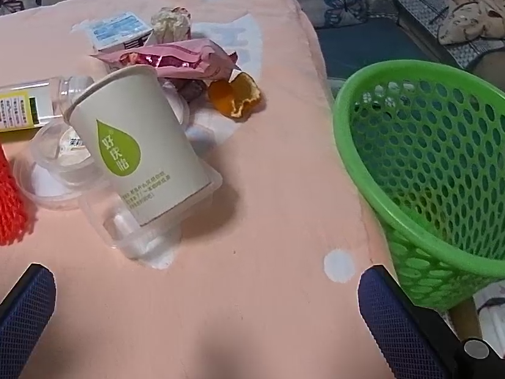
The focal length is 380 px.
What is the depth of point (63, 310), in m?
0.21
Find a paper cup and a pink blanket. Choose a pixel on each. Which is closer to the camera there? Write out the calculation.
Paper cup: pixel (123, 119), depth ≈ 20.7 cm
Pink blanket: pixel (222, 365), depth ≈ 18.5 cm
Depths: 18.5 < 20.7
Closer: pink blanket
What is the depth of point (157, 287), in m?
0.22
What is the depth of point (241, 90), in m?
0.34
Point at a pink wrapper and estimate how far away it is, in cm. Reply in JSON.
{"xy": [198, 58], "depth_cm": 30.7}
